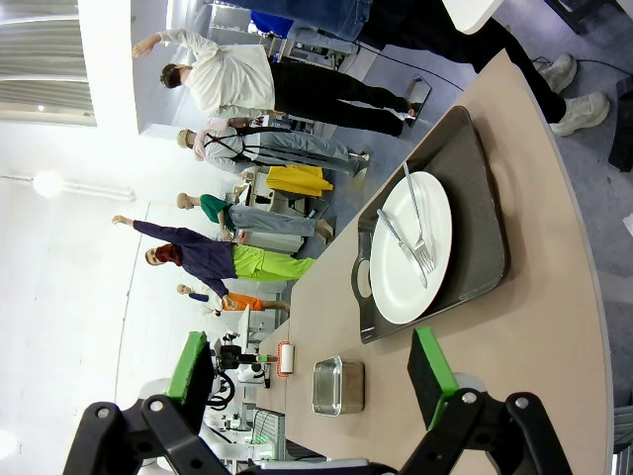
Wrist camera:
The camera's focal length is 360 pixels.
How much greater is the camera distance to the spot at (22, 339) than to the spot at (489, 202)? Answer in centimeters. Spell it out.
Three hundred seven centimetres
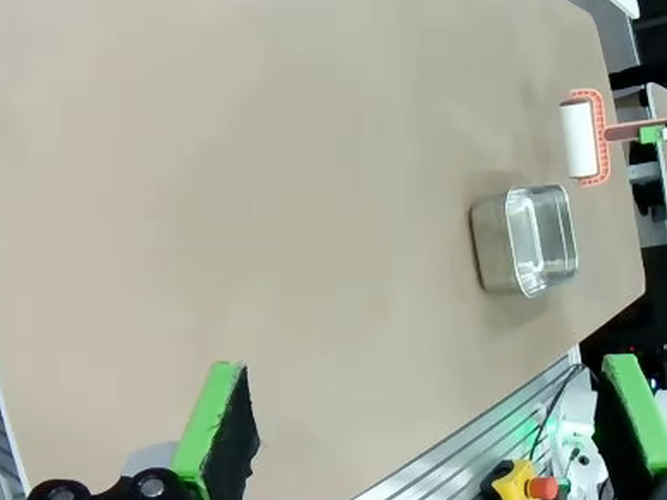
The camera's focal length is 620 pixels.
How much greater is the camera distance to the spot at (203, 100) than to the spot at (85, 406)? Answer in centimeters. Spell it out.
Nine centimetres
